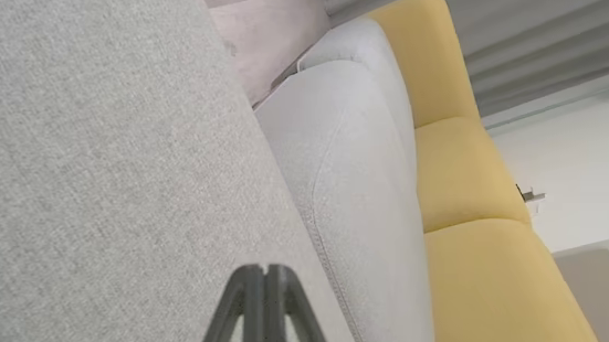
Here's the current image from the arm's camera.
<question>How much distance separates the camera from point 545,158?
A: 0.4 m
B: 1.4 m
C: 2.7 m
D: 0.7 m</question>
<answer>C: 2.7 m</answer>
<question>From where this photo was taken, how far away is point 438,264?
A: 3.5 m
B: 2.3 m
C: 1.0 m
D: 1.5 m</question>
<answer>D: 1.5 m</answer>
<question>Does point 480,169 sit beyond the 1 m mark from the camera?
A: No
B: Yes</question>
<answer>B: Yes</answer>
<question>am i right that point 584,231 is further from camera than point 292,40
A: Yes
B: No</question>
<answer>B: No</answer>
